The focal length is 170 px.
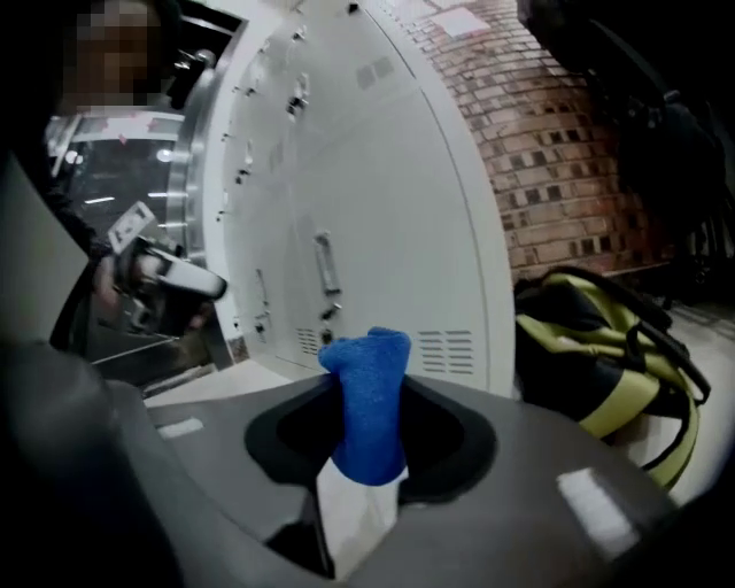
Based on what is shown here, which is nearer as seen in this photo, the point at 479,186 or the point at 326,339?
the point at 479,186

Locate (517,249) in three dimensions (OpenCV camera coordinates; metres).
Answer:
(0.478, -0.131, 0.450)

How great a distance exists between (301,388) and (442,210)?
0.713 feet

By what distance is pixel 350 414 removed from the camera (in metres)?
0.08

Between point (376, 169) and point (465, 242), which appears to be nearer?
point (465, 242)

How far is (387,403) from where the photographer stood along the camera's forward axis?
0.08m

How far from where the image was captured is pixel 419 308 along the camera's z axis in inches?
8.86

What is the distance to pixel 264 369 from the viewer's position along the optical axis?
58.1 cm

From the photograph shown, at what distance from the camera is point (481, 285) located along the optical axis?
180 millimetres

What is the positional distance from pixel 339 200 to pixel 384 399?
0.28 m

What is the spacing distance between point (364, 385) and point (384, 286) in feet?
0.57

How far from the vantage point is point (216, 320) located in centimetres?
60.9

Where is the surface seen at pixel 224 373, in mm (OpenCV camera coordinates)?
(-602, 349, 561)

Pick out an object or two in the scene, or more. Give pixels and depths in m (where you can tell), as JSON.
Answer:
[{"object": "soft black backpack", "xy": [597, 346]}, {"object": "bunched blue cloth", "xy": [370, 369], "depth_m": 0.088}, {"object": "rough red-brown brick wall", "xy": [551, 151]}, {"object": "lockers", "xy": [379, 173], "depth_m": 0.216}]

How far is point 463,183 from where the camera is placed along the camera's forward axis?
0.545 feet

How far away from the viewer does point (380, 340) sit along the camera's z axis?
96 mm

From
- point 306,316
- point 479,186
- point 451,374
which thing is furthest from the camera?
point 306,316

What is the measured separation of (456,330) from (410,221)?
0.494 ft
